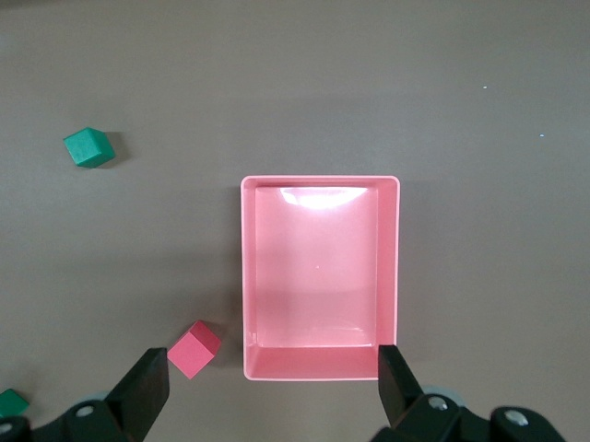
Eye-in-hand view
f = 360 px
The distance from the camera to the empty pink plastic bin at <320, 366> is 0.595 meters.
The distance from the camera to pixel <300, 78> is 0.621 meters.
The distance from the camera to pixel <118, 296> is 0.652 meters.
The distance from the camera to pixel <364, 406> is 0.667 meters.
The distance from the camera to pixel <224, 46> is 0.617 meters.
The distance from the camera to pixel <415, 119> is 0.625 meters.
